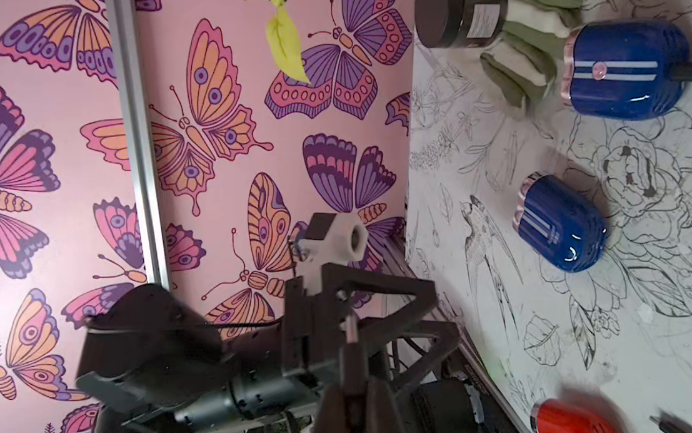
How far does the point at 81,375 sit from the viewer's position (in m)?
0.267

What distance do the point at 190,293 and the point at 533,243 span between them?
1.937 feet

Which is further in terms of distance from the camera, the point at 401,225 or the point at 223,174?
the point at 401,225

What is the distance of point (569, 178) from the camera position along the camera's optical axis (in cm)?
32.7

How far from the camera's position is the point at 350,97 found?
66.9 cm

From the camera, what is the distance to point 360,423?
3.47 inches

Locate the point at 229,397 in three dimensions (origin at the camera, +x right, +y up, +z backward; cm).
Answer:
(-8.0, -11.4, -30.8)

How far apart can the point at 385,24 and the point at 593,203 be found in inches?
17.64

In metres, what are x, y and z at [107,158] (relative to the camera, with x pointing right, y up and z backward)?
(-0.351, 0.083, -0.623)

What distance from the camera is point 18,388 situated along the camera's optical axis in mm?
730

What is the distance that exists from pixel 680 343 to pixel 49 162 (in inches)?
28.84

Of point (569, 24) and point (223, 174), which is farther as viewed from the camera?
point (223, 174)

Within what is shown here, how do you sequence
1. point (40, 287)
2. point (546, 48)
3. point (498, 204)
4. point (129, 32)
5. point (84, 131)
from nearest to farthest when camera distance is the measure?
1. point (546, 48)
2. point (498, 204)
3. point (129, 32)
4. point (84, 131)
5. point (40, 287)

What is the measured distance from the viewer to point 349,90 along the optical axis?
66.4 cm

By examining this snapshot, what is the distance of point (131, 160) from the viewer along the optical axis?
0.601 m

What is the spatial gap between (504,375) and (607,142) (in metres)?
0.266

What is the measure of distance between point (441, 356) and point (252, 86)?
0.465 m

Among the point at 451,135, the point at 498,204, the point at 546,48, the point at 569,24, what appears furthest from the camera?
the point at 451,135

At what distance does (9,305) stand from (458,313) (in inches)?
26.44

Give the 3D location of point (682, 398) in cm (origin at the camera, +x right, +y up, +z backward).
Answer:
(20.6, -10.2, -26.6)

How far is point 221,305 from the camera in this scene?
2.512 ft

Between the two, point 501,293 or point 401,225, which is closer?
point 501,293

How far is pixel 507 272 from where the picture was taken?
1.396ft
